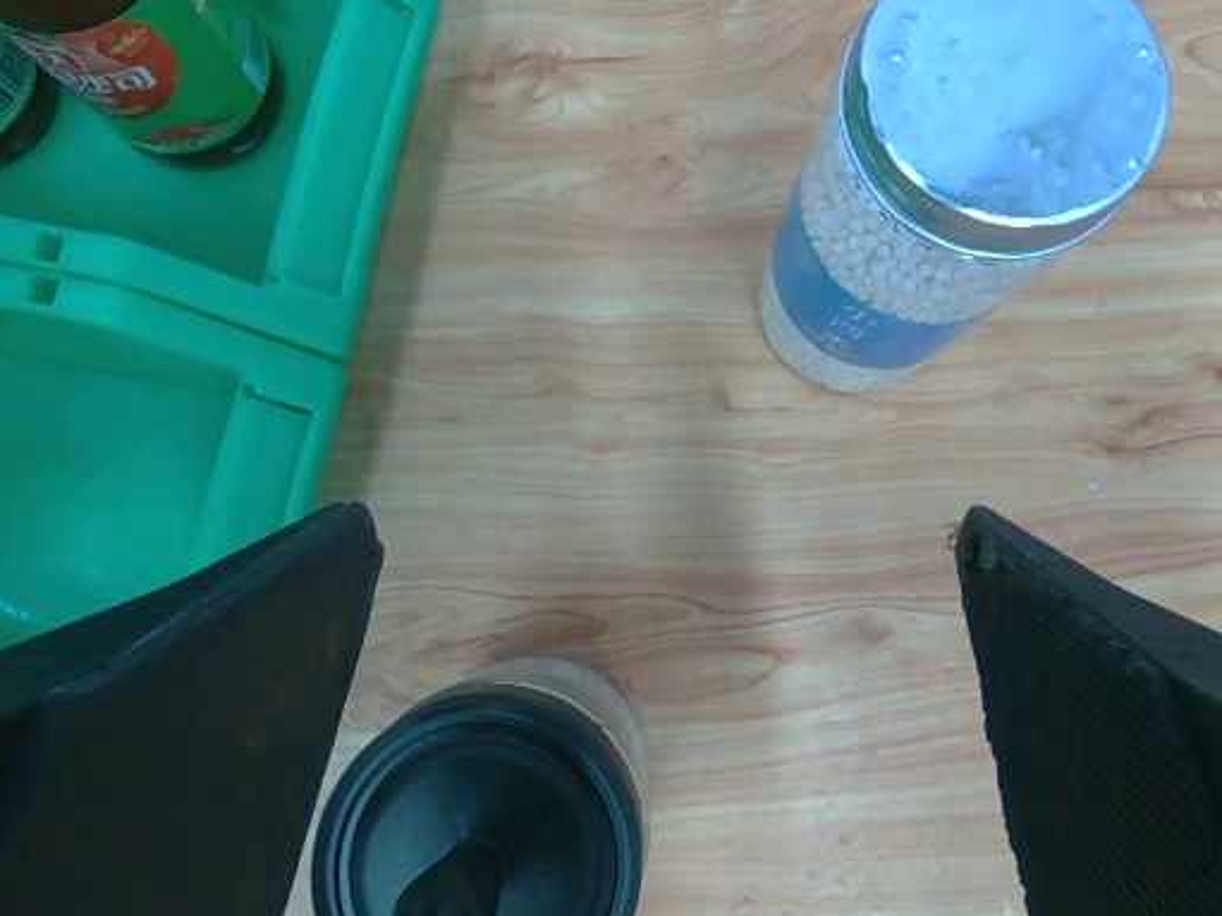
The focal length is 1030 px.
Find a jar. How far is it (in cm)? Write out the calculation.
Location: (991, 137)
Opposite edges: (840, 85), (1056, 254)
Apparent size = sqrt((1056 - 840)^2 + (254 - 85)^2) = 274 px
Real size: about 5.0 cm
Distance from the camera = focal length * real size / apparent size = 1030 * 5.0 / 274 = 18.8 cm
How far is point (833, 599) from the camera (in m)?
0.311
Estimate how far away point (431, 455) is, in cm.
31.3
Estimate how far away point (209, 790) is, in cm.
10.2
